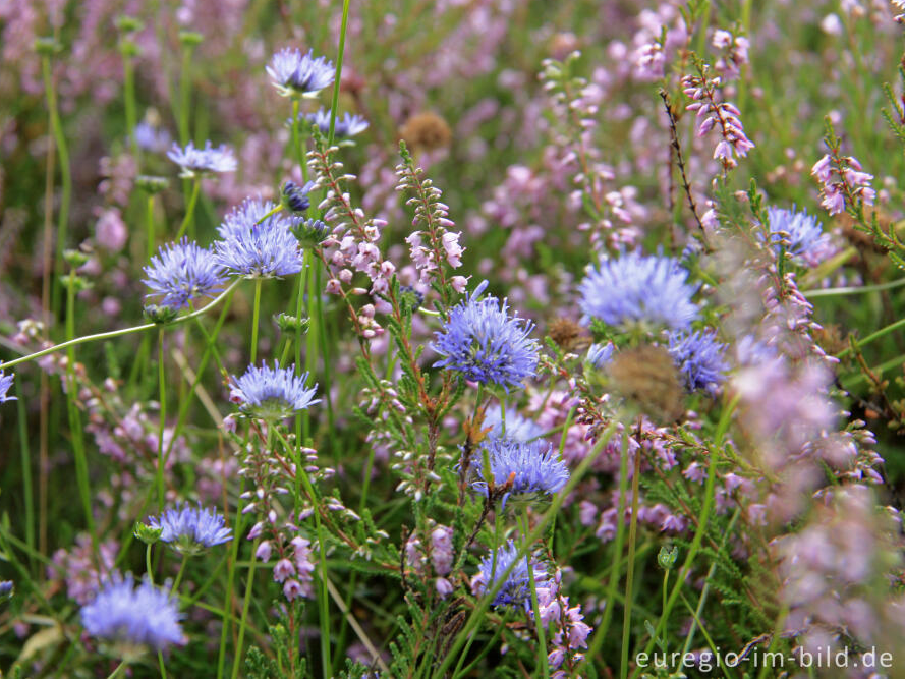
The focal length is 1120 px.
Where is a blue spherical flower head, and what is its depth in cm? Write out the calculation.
Location: (639, 292)
Edge pixels: (579, 287), (693, 294)
Span in pixels = sqrt((693 - 579)^2 + (294 - 287)^2) = 114 px
Actual span: about 2.3 cm
Distance = focal length * actual span / span in pixels = 1120 * 2.3 / 114 = 22.6 cm
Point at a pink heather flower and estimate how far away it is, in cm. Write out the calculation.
Location: (717, 117)
Edge pixels: (694, 75), (737, 163)
Span in pixels = sqrt((737 - 694)^2 + (163 - 75)^2) = 98 px
Actual span: about 2.6 cm
Distance = focal length * actual span / span in pixels = 1120 * 2.6 / 98 = 29.7 cm
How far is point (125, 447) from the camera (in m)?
0.38
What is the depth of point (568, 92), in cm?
38.5
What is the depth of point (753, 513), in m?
0.30
